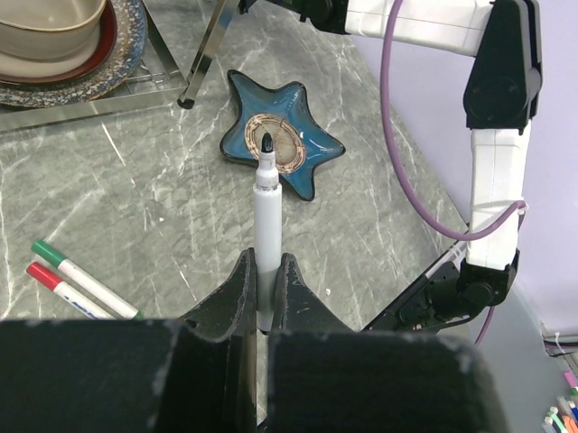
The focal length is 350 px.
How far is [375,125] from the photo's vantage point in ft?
2.363

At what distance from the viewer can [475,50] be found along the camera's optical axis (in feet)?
1.263

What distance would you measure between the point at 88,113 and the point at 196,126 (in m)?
0.135

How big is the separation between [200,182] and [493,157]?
0.363 m

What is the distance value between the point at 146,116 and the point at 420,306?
495 millimetres

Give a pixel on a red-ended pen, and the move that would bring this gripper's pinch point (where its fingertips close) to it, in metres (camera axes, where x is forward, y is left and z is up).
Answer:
(60, 286), offset (0.178, 0.207, -0.046)

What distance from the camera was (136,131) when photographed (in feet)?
1.443

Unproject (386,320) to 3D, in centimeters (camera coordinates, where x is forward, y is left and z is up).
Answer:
(53.4, -15.0, -15.4)

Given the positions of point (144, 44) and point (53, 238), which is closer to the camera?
point (53, 238)

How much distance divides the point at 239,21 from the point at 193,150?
11.88 inches

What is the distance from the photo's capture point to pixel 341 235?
554mm

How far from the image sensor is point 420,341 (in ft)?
0.112

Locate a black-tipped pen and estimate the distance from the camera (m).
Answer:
[268, 194], 0.110 m

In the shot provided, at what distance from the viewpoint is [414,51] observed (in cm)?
76.3

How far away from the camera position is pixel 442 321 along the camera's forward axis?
22.52 inches

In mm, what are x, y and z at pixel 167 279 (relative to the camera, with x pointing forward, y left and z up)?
(391, 133, -67)

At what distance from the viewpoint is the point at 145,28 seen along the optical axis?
0.446 metres

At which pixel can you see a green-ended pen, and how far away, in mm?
(86, 280), 341 mm

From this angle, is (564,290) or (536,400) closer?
(536,400)

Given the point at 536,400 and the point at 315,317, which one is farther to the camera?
the point at 536,400

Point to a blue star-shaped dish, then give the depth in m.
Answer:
(316, 152), 0.565 m

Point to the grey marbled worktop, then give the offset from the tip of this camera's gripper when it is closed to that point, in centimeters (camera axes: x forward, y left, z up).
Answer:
(163, 207), offset (27.1, 14.3, 3.2)
